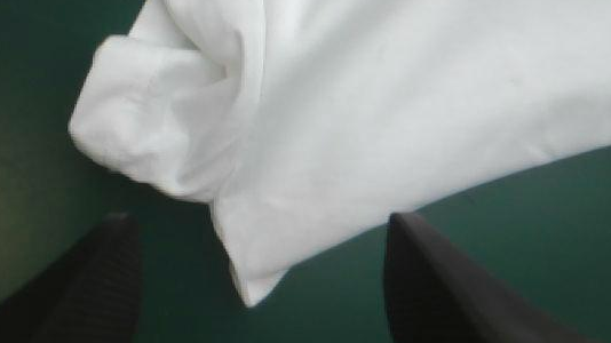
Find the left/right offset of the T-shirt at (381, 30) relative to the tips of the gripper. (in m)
Right 0.053 m.
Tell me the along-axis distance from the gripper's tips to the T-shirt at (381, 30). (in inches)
5.8 in.
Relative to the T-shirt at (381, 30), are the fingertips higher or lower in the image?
Lower.
